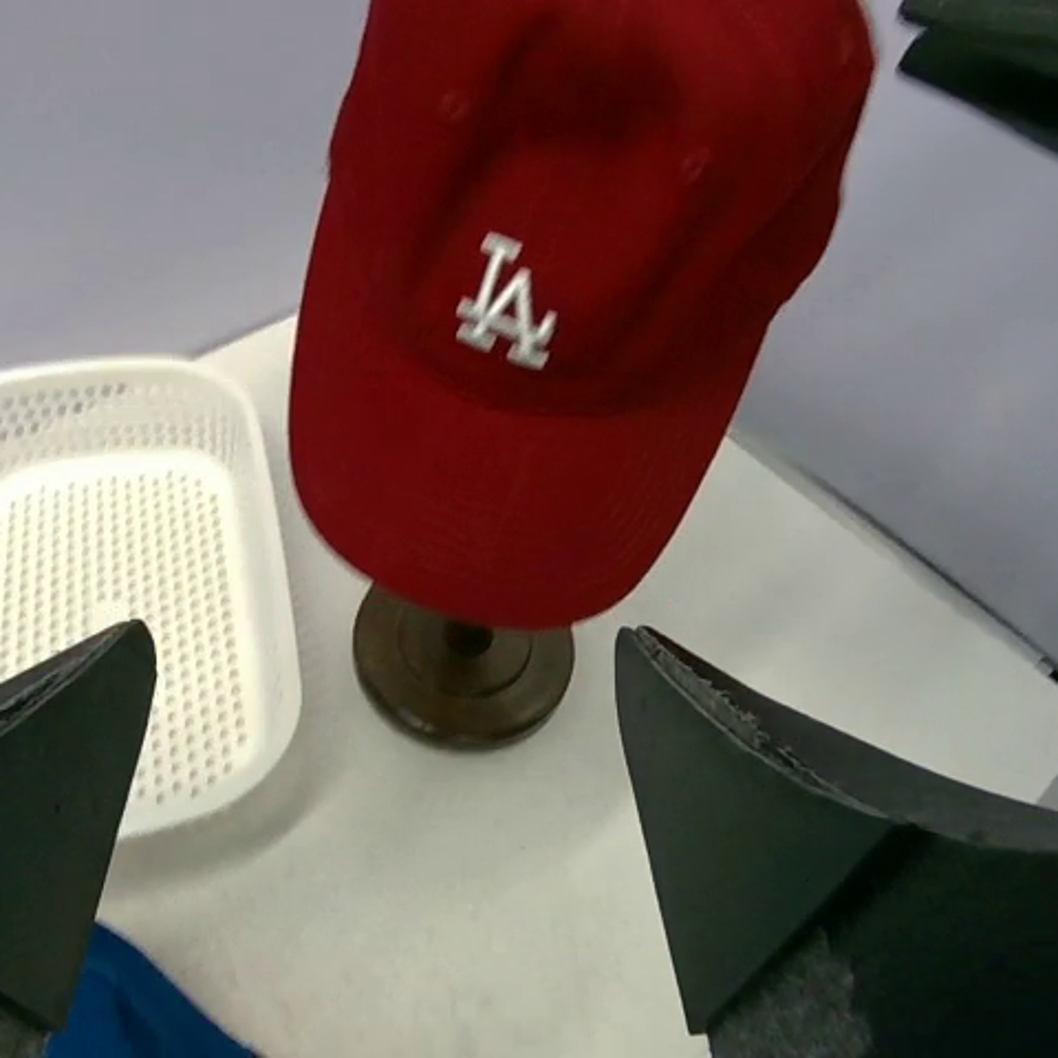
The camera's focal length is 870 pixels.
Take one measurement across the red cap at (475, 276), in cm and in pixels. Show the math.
Real size ~ 16.0 cm
Edges: (314, 246), (765, 330)
Size in pixels = sqrt((765 - 314)**2 + (330 - 246)**2) = 459 px
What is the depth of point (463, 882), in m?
0.52
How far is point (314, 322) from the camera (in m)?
0.32
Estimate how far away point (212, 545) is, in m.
0.65
